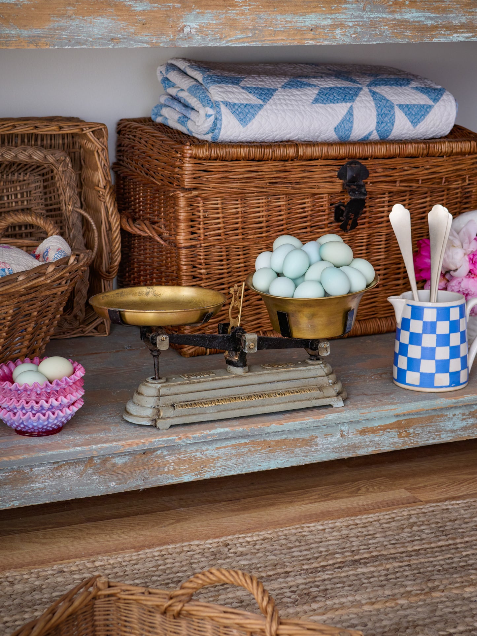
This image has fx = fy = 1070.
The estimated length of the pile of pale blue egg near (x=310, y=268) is 0.7 ft.
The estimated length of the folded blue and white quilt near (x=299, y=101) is 1.9 ft.
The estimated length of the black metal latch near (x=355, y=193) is 0.5 ft.
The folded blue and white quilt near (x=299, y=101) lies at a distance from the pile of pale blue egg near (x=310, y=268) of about 1.4 ft.
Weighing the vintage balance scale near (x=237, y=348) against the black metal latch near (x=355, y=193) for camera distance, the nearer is the vintage balance scale.
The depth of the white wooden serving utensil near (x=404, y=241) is 6.4 ft.
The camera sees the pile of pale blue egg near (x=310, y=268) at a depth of 5.9 ft.
